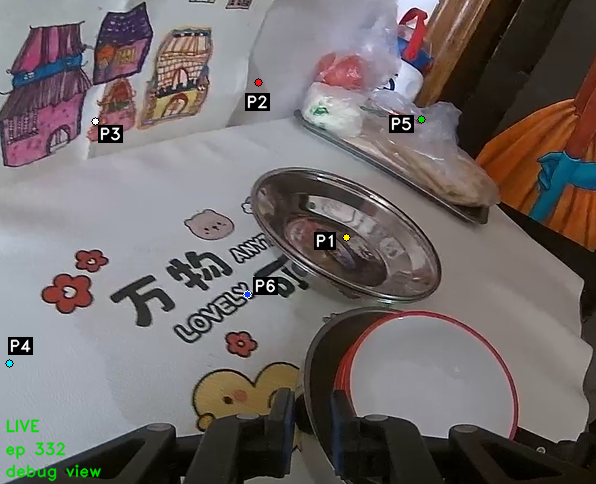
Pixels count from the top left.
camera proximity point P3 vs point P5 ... point P3
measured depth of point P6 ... 26.8 centimeters
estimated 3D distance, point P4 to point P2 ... 42.8 centimeters
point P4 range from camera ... 16.4 centimeters
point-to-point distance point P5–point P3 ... 42.3 centimeters
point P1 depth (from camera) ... 35.7 centimeters
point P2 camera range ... 49.2 centimeters
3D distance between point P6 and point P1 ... 12.3 centimeters
